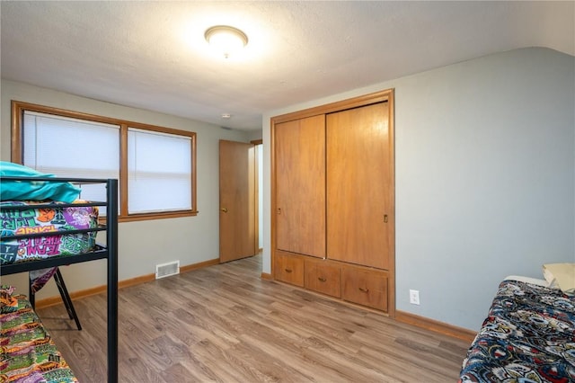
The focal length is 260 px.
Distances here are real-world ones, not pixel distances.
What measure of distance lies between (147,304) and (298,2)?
309 centimetres

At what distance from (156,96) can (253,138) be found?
2.18 m

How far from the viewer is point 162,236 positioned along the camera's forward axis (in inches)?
145

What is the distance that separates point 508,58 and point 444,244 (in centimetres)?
154

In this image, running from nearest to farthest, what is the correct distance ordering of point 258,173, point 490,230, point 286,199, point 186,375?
point 186,375
point 490,230
point 286,199
point 258,173

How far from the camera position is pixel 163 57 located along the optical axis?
80.3 inches

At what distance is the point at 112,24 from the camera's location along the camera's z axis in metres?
1.63

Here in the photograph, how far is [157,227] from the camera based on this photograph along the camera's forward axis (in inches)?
144

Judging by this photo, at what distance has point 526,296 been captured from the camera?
147 cm

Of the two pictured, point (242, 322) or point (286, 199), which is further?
point (286, 199)

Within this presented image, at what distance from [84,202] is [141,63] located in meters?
1.50

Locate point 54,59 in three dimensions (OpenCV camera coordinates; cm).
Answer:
(-189, -106, 211)

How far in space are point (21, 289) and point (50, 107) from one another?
1.89 meters

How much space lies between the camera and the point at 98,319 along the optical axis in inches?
97.6

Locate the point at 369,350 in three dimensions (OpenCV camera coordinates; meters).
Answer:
(0.64, 1.23, 2.01)

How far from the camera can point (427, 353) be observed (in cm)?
197

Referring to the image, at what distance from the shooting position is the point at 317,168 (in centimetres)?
312

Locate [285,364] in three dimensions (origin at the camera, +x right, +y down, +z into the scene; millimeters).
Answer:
(-16, 1228, 1851)

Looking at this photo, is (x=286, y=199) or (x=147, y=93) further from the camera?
(x=286, y=199)

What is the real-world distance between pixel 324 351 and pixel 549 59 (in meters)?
2.68

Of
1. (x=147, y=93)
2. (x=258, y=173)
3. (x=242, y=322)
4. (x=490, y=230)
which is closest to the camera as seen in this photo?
(x=490, y=230)

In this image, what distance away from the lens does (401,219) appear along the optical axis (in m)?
2.50

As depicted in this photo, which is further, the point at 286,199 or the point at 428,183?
the point at 286,199
